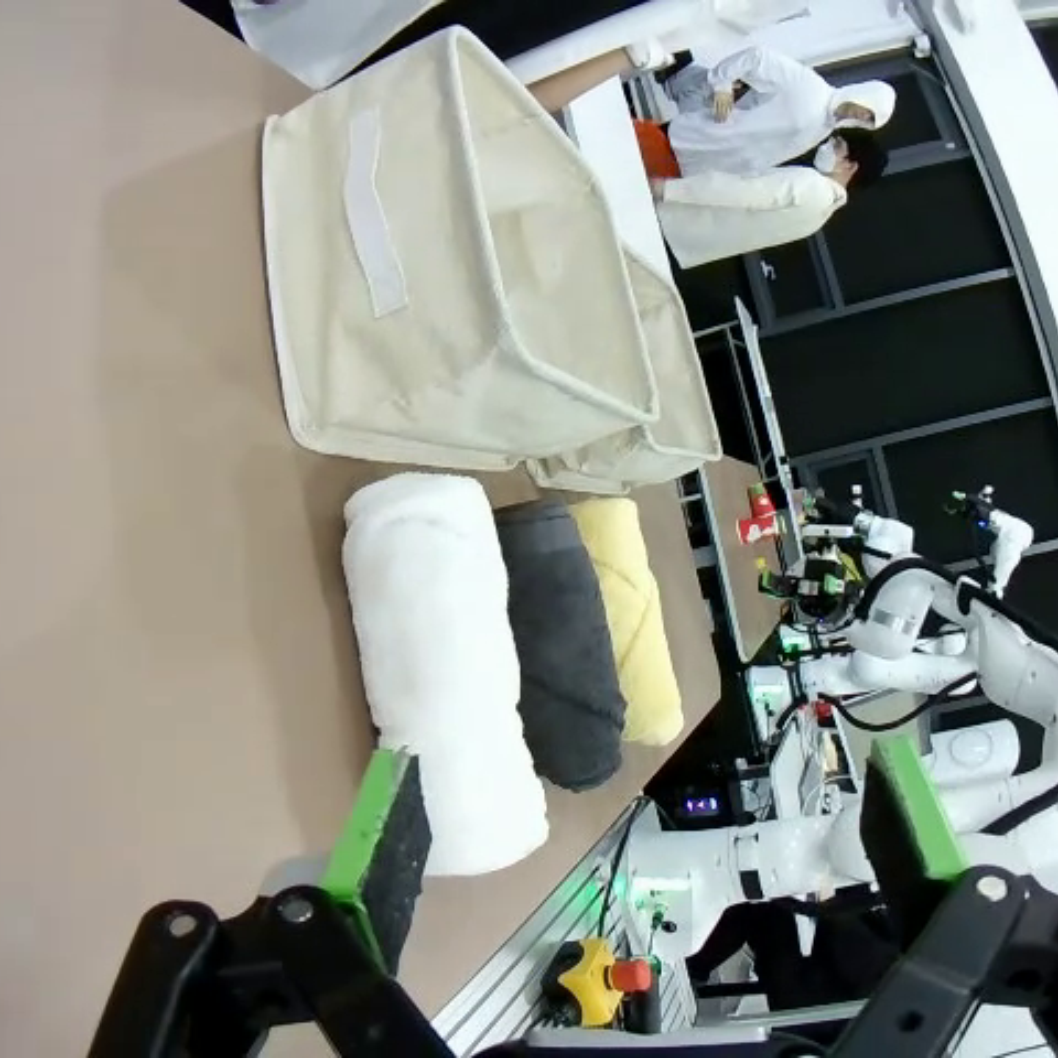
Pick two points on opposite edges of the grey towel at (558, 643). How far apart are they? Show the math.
Actual size: about 20.4 cm
Endpoints: (528, 503), (589, 787)
Size in the image = sqrt((589 - 528)^2 + (787 - 503)^2) = 290 px
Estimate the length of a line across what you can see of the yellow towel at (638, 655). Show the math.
Actual size: about 22.0 cm
Endpoints: (602, 499), (659, 744)
Size in the image = sqrt((659 - 602)^2 + (744 - 499)^2) = 252 px
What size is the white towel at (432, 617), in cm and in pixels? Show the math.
Actual size: about 20.6 cm
Endpoints: (408, 475), (477, 873)
Size in the image = sqrt((477 - 408)^2 + (873 - 475)^2) = 404 px
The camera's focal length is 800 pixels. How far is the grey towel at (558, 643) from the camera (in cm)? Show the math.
Depth = focal length * actual size / size in the image = 800 * 20.4 / 290 = 56.3 cm
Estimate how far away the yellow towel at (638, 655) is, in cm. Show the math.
Depth = focal length * actual size / size in the image = 800 * 22.0 / 252 = 69.8 cm
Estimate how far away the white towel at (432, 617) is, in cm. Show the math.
Depth = focal length * actual size / size in the image = 800 * 20.6 / 404 = 40.8 cm
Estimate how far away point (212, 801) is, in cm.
29.0
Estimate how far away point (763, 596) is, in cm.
264.0
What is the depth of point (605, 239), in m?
0.632
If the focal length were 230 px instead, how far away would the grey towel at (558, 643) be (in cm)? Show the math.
Depth = focal length * actual size / size in the image = 230 * 20.4 / 290 = 16.2 cm
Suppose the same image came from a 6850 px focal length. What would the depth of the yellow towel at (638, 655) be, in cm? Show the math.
Depth = focal length * actual size / size in the image = 6850 * 22.0 / 252 = 598.0 cm
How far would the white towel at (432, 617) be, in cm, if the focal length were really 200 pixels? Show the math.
Depth = focal length * actual size / size in the image = 200 * 20.6 / 404 = 10.2 cm
